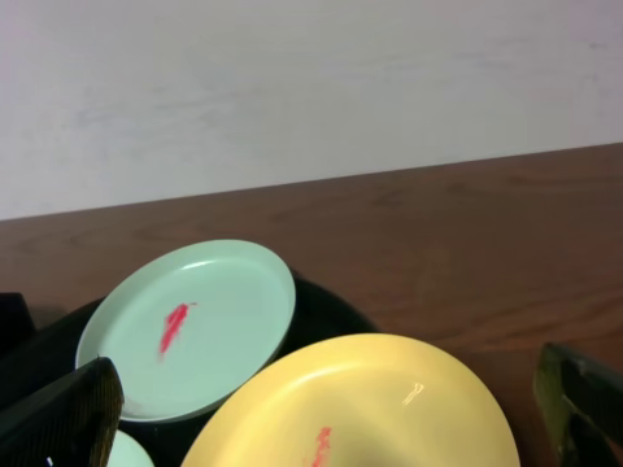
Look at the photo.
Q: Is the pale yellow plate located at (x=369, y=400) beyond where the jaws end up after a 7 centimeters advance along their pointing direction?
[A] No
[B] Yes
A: B
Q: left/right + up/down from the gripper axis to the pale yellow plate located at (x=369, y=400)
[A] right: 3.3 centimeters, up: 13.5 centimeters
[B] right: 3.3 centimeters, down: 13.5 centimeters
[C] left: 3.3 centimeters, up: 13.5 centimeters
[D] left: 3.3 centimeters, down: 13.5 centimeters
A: B
